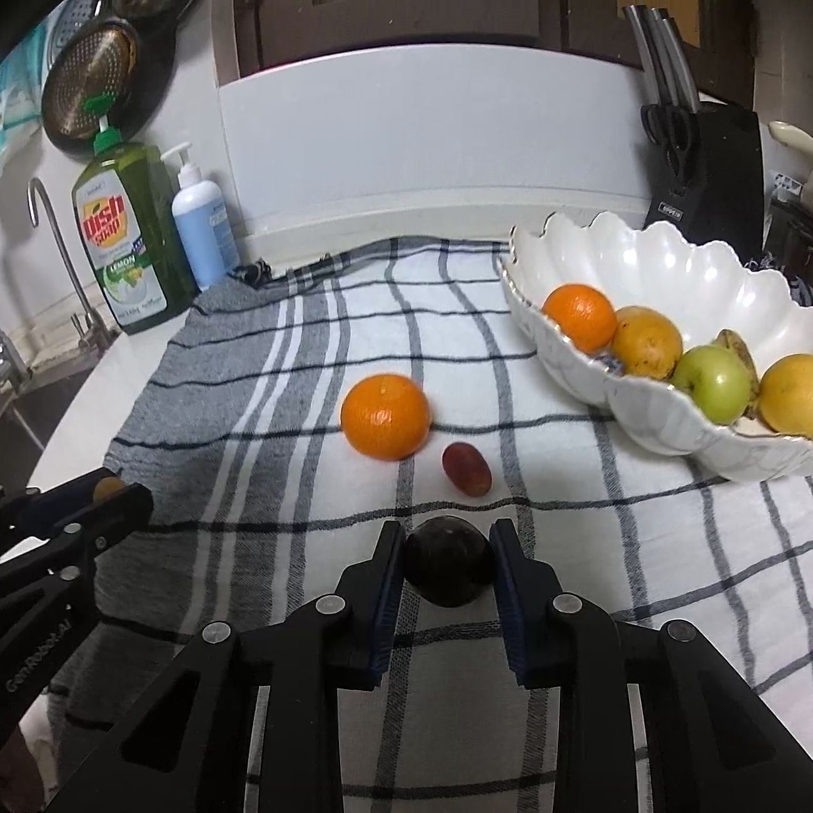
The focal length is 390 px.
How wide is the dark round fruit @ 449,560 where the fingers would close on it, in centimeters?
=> 2.8
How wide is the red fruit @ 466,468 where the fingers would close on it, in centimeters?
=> 2.0
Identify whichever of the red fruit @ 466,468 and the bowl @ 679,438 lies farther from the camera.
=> red fruit
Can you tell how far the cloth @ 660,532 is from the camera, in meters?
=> 0.163
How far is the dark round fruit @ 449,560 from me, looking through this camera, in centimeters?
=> 10.4
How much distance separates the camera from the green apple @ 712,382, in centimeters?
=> 17.0
